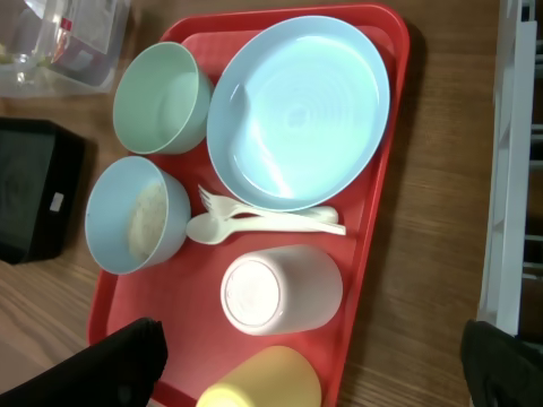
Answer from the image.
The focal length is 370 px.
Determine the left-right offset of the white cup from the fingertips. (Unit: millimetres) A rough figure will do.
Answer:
20 mm left
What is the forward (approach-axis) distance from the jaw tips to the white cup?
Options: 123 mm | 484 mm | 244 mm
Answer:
123 mm
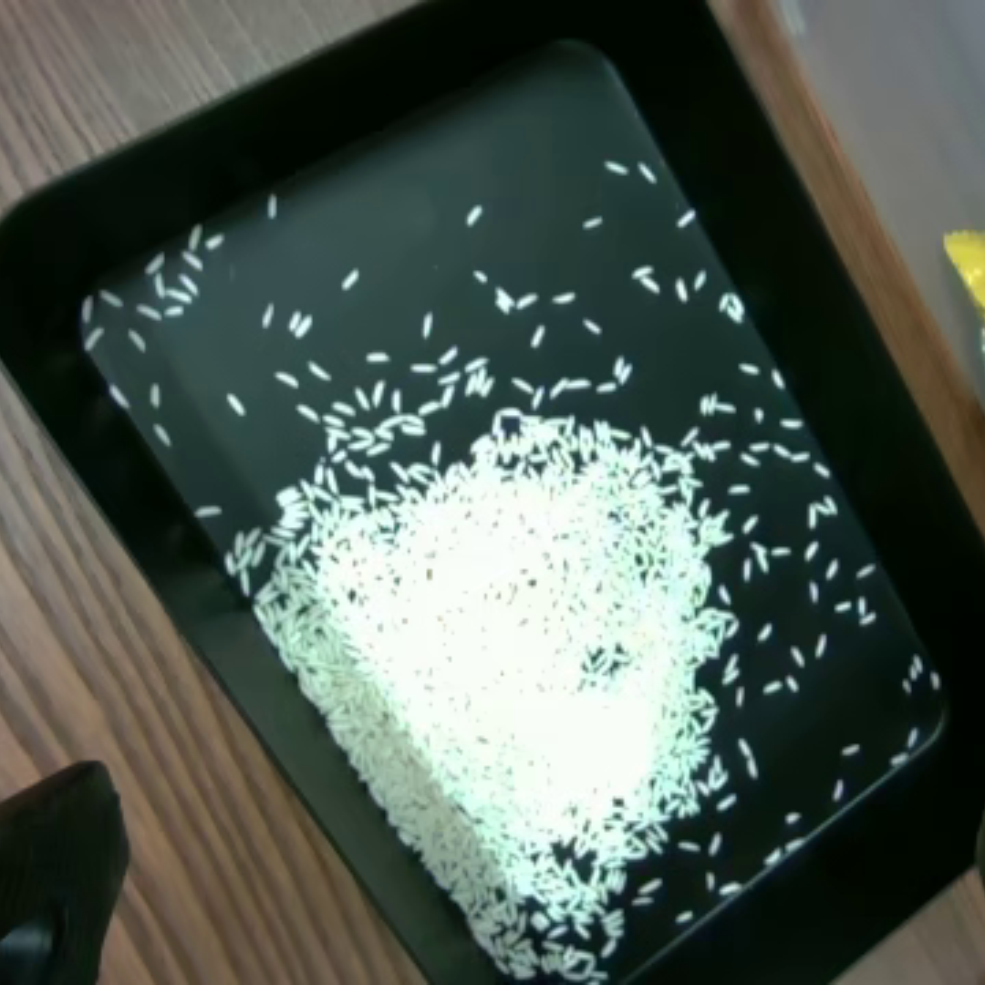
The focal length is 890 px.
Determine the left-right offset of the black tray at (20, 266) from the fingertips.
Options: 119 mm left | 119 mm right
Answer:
119 mm left
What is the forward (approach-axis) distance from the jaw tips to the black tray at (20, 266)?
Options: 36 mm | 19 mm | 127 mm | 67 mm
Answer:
127 mm
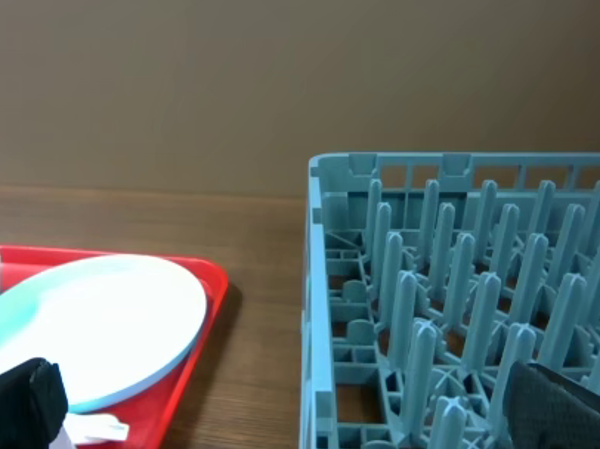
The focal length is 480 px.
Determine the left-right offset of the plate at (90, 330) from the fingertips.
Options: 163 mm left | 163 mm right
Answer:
163 mm left
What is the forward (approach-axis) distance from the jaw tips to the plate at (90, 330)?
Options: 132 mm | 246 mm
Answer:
246 mm
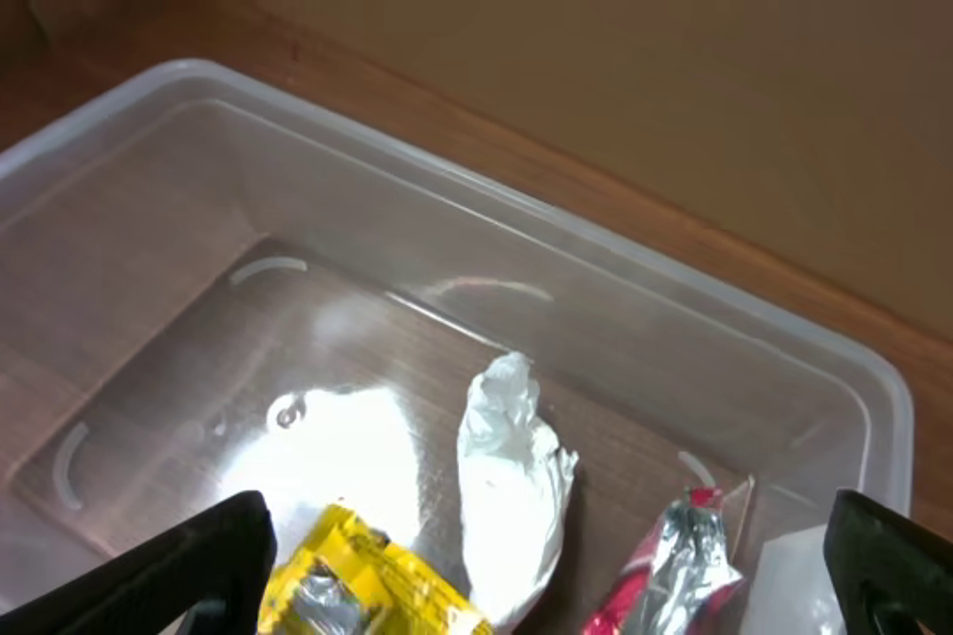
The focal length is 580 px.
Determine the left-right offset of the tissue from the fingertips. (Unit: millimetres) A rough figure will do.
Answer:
16 mm left
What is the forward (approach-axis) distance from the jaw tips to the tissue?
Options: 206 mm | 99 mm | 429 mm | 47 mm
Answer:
99 mm
